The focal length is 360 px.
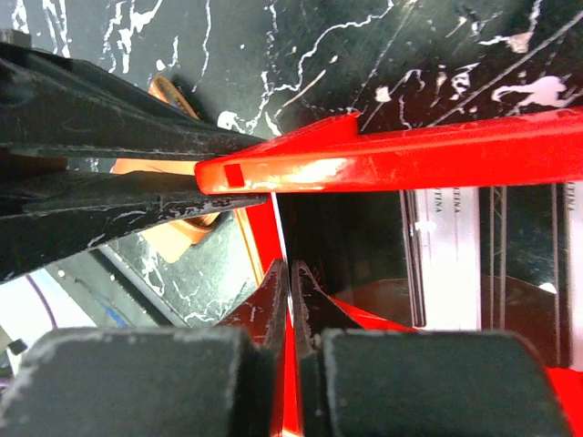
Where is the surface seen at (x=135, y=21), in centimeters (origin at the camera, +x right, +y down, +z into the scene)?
(-9.3, -11.7, 20.5)

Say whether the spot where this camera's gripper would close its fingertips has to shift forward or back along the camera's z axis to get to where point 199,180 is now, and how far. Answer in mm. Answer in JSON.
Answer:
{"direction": "back", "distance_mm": 39}

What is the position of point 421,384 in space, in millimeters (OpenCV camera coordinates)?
(11, 14, 31)

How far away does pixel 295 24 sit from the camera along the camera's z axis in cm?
15.5

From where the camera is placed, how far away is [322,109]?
16.5cm

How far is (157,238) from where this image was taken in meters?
0.253

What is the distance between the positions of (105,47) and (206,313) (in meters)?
0.206

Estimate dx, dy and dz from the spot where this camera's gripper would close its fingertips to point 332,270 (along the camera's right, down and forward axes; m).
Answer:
(0.022, 0.006, 0.039)

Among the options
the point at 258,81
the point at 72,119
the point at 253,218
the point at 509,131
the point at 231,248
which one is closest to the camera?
the point at 509,131

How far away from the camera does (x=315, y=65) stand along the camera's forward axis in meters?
0.157

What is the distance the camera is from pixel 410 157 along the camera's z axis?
0.234 feet

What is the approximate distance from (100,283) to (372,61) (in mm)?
362

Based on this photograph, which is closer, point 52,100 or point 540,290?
point 52,100

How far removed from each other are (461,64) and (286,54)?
0.076 metres

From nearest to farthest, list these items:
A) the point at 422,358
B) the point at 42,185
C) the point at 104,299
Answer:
the point at 422,358
the point at 42,185
the point at 104,299

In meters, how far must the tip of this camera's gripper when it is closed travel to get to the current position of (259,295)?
0.048

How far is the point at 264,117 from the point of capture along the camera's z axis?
0.602 feet

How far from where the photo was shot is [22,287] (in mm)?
518

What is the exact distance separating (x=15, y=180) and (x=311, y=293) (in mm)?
98

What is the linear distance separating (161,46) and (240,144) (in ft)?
0.409

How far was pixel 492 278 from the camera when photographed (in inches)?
5.51

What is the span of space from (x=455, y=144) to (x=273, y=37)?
4.98 inches

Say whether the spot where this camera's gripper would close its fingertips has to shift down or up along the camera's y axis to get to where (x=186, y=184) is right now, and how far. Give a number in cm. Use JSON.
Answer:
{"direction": "up", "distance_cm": 3.2}

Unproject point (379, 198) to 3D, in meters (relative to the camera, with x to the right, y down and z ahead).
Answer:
(0.037, -0.010, 0.157)

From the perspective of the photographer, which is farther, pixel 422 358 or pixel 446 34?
pixel 446 34

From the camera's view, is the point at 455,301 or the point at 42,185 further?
the point at 455,301

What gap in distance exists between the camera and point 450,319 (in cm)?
16.2
